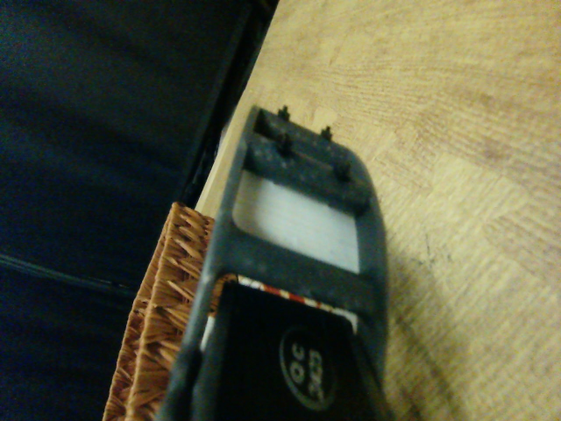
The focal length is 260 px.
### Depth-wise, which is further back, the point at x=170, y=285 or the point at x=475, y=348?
the point at x=170, y=285

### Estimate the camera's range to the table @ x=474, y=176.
9.9 centimeters

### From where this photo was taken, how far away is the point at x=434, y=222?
10.7 centimeters

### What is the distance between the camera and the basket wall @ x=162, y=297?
20.9 centimeters

